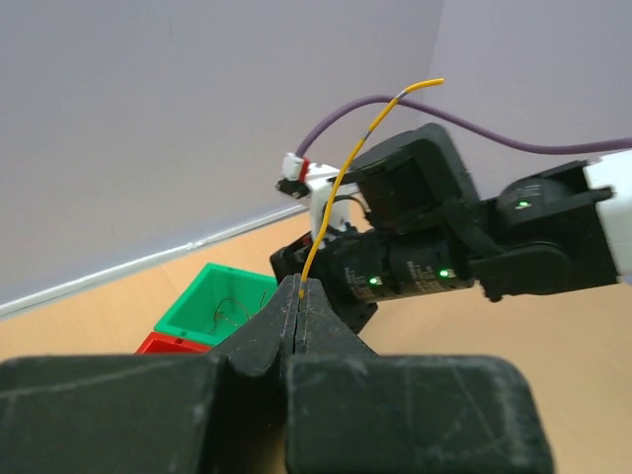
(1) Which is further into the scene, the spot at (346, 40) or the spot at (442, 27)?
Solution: spot at (442, 27)
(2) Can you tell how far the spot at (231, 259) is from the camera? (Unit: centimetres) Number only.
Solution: 63.4
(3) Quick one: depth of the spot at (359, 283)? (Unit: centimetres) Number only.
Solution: 31.0
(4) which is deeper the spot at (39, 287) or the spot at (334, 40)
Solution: spot at (334, 40)
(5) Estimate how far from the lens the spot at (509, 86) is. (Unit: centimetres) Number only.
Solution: 70.0
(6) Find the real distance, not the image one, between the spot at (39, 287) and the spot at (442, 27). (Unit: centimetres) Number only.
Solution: 84.2
